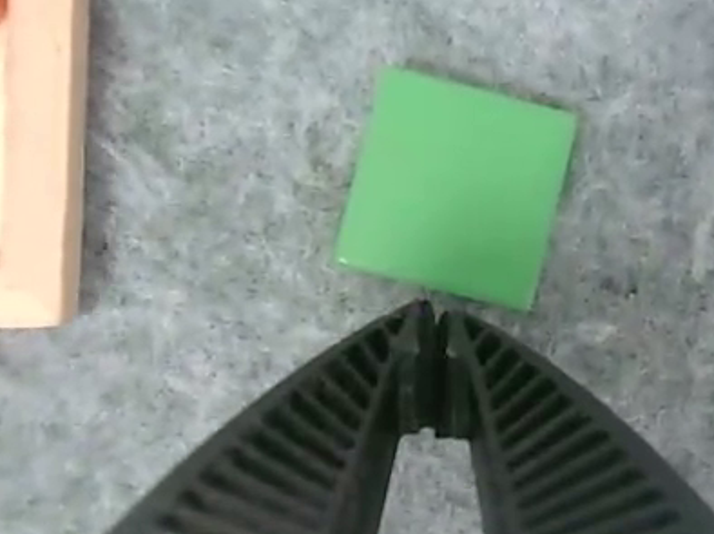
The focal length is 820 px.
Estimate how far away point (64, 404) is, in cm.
13.7
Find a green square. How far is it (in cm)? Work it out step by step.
Pixel: (461, 172)
Edges: (430, 288), (483, 89)
Size in pixels = √((483 - 430)² + (288 - 89)²) = 206 px
True size ≈ 3.6 cm
Distance from the camera = focal length · true size / size in pixels = 820 · 3.6 / 206 = 14.3 cm
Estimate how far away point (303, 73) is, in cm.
14.4
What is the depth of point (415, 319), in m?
0.12
